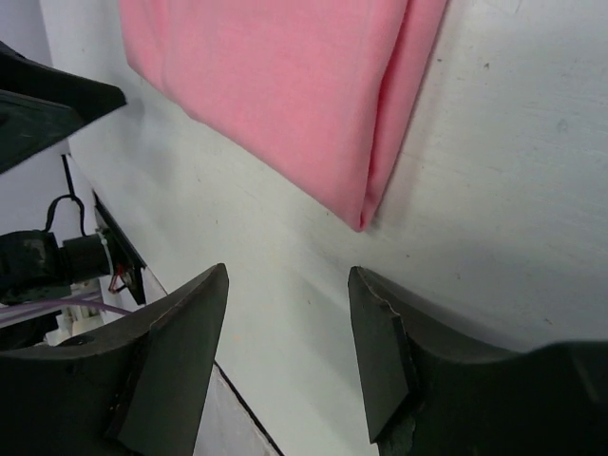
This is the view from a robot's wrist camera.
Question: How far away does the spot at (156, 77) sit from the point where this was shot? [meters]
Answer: I'd say 0.228 m.

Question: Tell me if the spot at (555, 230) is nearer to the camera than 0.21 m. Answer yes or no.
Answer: Yes

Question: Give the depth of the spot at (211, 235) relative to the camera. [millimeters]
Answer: That's 255 mm.

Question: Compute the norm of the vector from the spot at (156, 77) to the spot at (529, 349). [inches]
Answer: That's roughly 9.3 in.

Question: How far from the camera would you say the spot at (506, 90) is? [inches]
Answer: Looks like 3.6 in.

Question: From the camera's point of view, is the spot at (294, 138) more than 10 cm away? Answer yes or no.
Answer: Yes

